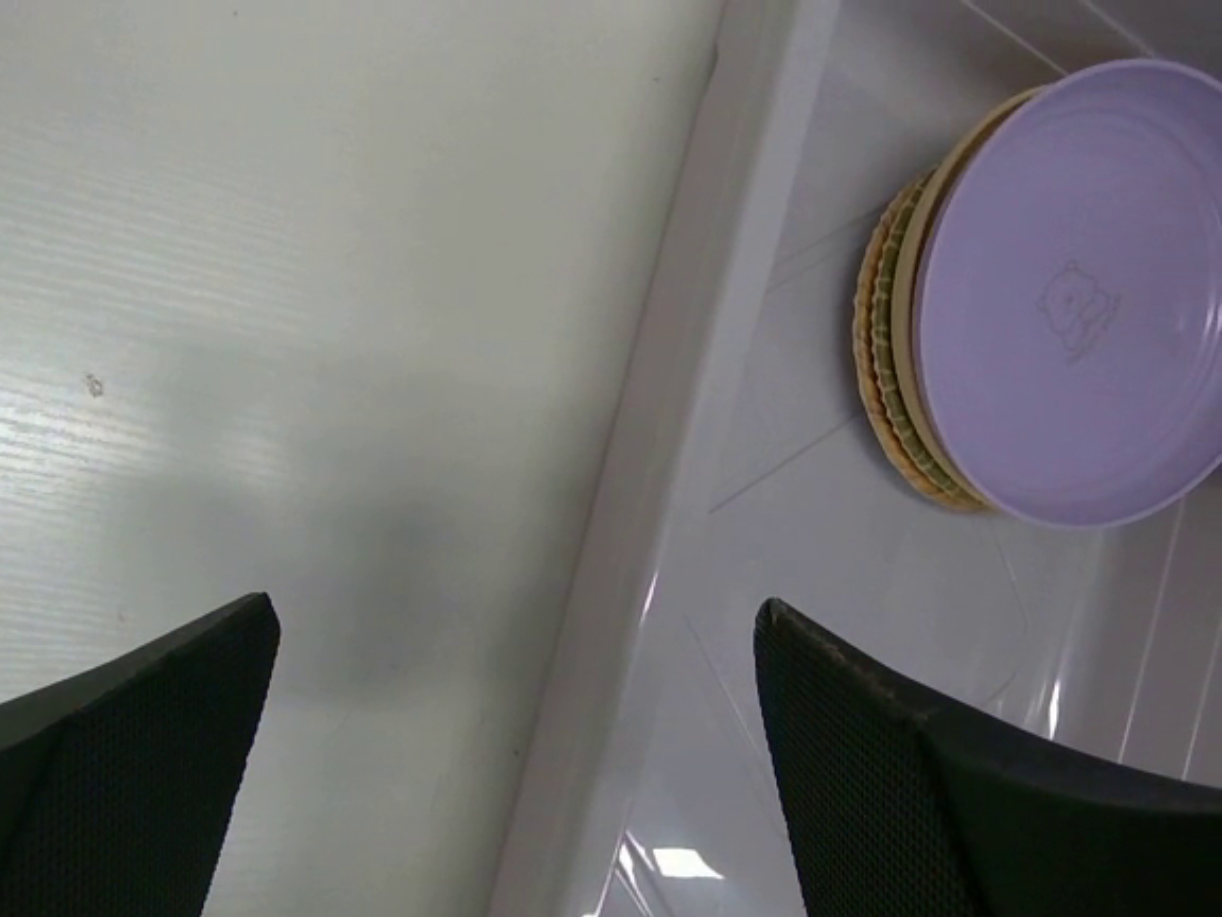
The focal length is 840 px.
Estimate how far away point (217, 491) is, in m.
0.302
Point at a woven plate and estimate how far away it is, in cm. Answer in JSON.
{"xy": [904, 446], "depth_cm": 38.7}
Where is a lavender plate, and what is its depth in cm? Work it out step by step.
Position in the image: (1068, 323)
Edge pixels: (1068, 77), (1068, 525)
Size in the image = 525 − 77 = 448 px
True size ≈ 20.0 cm
Distance from the camera = focal length × true size / size in the image = 840 × 20.0 / 448 = 37.5 cm
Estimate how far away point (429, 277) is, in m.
0.326
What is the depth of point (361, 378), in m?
0.319
